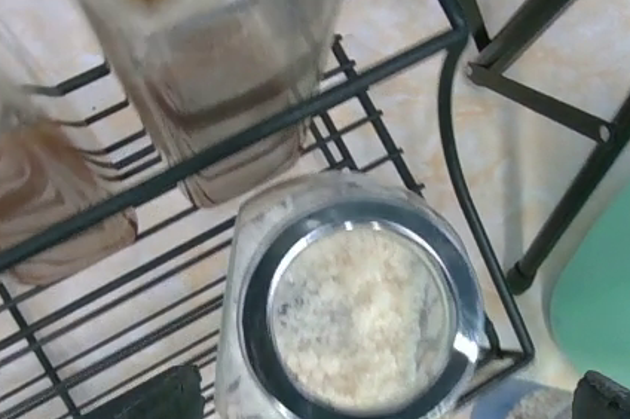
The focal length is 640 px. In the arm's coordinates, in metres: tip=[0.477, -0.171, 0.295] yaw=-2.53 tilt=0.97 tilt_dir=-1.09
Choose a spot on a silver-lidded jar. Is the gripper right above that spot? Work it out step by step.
Silver-lidded jar: pixel (354, 303)
Spot straight below the gripper: (360, 383)
Gap right in the image ~ -0.002 m
Gap up in the image ~ 0.022 m
Image right, in the arm's axes = (cos(yaw), sin(yaw)) = (cos(-2.53), sin(-2.53)) = (-0.819, -0.574)
Image up, in the arm's axes = (-sin(yaw), cos(yaw)) = (0.574, -0.819)
Move = gap right * image right + gap up * image up = -0.002 * (-0.819, -0.574) + 0.022 * (0.574, -0.819) = (0.014, -0.017) m
Target = tip + move = (0.477, -0.171) + (0.014, -0.017) = (0.491, -0.188) m
Length of the move = sqrt(0.014**2 + (-0.017)**2) = 0.022 m
Lined up (within 0.02 m)? 0.022 >= 0.02, so no
